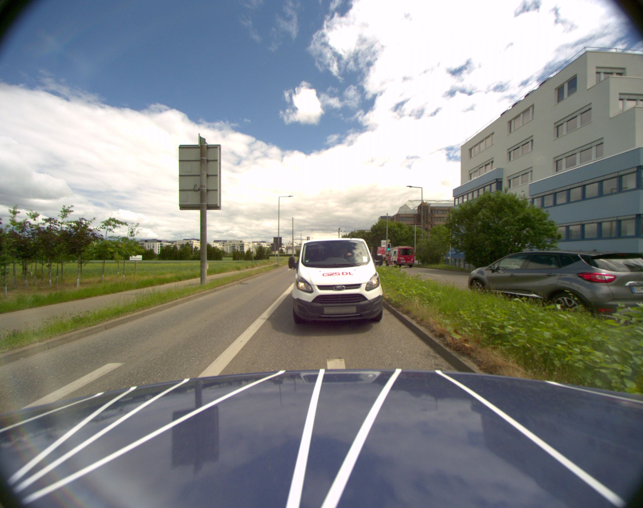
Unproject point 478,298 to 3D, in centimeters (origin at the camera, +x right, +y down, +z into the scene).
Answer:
(388, 103, 562)

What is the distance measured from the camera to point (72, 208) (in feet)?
61.1

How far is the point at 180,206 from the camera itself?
11.9 metres

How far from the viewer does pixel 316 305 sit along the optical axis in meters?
4.31

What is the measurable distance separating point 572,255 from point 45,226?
1875 inches

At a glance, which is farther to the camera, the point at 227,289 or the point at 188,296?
the point at 227,289

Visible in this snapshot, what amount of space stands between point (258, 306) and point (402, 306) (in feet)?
14.9

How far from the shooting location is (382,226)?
75.6 m

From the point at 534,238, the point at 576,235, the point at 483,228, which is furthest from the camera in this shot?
the point at 576,235

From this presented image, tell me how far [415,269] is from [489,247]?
25.5 feet

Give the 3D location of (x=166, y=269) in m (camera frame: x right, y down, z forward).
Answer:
(-19.96, 1.61, 28.77)

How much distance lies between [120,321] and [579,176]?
34.0m

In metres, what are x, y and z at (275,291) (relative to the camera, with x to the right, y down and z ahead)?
(-2.16, 1.62, 10.43)

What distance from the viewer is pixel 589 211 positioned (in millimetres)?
20245

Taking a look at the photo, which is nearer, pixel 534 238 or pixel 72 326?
pixel 72 326

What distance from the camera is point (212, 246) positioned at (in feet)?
232

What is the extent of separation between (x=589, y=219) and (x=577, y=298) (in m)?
24.9

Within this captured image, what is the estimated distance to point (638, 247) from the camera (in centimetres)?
1713

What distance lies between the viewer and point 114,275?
76.6 ft

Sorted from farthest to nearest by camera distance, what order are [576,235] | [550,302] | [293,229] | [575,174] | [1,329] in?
[293,229], [576,235], [575,174], [1,329], [550,302]

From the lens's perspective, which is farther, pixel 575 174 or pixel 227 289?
pixel 575 174

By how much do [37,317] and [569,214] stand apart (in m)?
37.5

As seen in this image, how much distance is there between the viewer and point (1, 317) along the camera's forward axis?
8.51 meters
